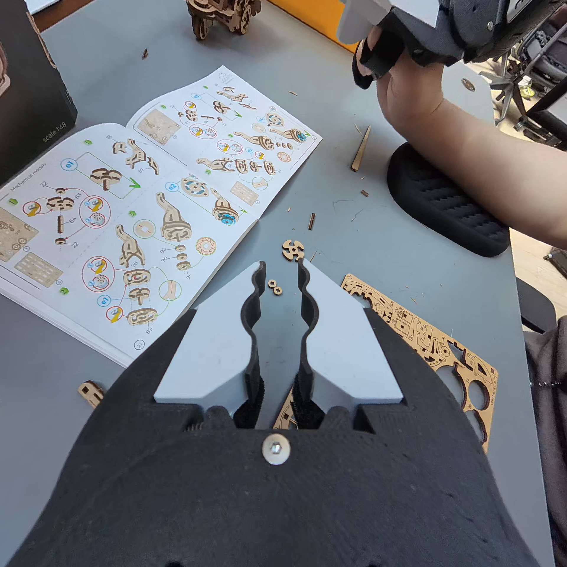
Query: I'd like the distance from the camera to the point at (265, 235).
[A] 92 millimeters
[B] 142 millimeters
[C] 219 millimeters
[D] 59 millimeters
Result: C
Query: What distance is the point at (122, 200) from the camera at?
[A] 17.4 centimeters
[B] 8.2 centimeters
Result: A
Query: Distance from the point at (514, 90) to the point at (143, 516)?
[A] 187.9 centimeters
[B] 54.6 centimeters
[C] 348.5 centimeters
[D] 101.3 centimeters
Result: C
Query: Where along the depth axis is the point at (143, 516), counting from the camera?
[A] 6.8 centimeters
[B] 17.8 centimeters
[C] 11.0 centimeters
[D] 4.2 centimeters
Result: D
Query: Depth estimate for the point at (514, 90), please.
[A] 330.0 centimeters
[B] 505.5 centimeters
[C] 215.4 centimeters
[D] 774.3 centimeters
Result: C
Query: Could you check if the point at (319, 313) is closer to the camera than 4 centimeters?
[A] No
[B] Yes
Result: A
